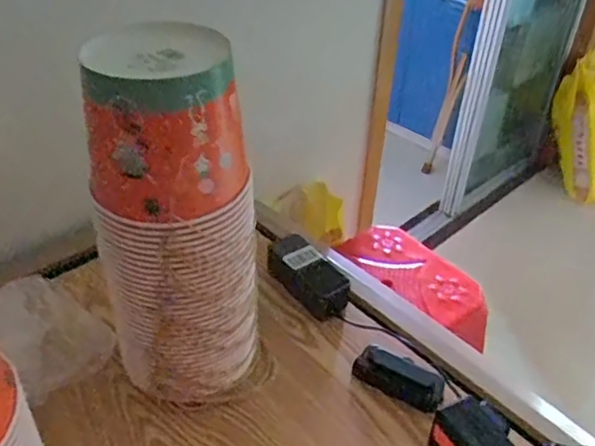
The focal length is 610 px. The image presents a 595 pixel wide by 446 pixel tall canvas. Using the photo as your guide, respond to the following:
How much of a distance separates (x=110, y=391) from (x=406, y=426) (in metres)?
0.34

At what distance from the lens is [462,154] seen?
248.2 cm

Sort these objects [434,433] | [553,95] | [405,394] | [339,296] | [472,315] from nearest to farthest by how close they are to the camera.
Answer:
[434,433]
[405,394]
[339,296]
[472,315]
[553,95]

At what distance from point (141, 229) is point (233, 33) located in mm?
1309

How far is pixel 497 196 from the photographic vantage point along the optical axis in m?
2.54

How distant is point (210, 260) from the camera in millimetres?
586

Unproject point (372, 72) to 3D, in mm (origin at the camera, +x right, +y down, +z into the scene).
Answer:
(216, -438, 1751)

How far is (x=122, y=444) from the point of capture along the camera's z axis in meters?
0.66

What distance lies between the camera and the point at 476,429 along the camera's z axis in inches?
24.38

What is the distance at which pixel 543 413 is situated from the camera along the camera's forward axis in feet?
2.37

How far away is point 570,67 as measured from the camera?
2.29 m

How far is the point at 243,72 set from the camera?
169.3 cm

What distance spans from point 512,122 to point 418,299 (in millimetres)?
1450

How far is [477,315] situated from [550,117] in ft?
4.91

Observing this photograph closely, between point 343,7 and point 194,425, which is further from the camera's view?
point 343,7

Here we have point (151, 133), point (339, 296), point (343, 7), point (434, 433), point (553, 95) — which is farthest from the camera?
point (553, 95)

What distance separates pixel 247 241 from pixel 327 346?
0.23m

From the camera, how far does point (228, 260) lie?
0.61m

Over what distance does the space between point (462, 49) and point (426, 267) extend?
1337 mm

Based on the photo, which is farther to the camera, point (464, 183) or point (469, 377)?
point (464, 183)

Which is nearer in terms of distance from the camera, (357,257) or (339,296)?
(339,296)

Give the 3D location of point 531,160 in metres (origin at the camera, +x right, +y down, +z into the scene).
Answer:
(0.927, -0.247, 2.391)

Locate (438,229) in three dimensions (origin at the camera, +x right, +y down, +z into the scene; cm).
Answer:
(50.4, 2.2, 215.4)
